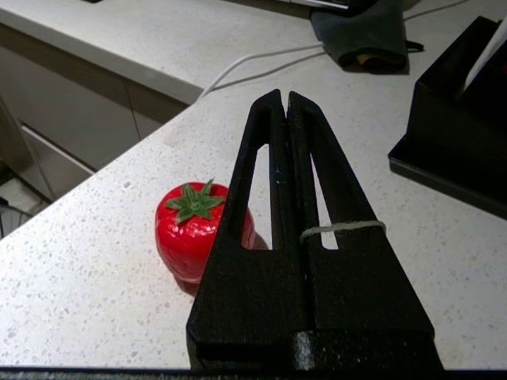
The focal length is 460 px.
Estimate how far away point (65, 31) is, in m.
0.748
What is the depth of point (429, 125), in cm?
40.6
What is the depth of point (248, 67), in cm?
61.1
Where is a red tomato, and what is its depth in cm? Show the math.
Pixel: (190, 209)
Edges: (170, 271), (198, 182)
Span in the image = √((198 - 170)² + (271 - 182)²) = 93 px
Physical span ≈ 7.0 cm
Depth = focal length · physical span / span in the image = 460 · 7.0 / 93 = 34.6 cm
